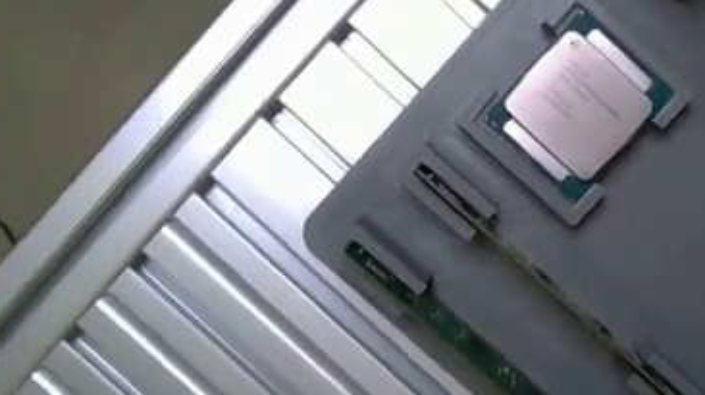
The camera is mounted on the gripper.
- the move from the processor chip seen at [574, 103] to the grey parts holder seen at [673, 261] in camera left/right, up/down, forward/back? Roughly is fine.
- 2 in to the right, 2 in down, 1 in forward.
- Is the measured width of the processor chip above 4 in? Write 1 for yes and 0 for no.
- 0
